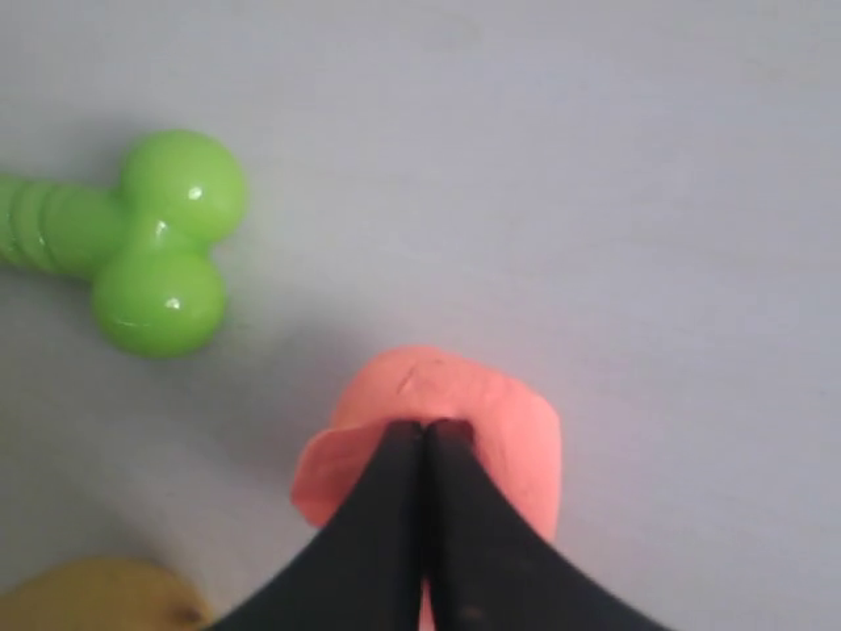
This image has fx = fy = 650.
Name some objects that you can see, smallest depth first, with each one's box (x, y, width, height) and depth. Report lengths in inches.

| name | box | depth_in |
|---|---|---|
| yellow toy fruit | [0, 557, 212, 74] | 5.2 |
| green toy bone | [0, 130, 247, 228] | 6.3 |

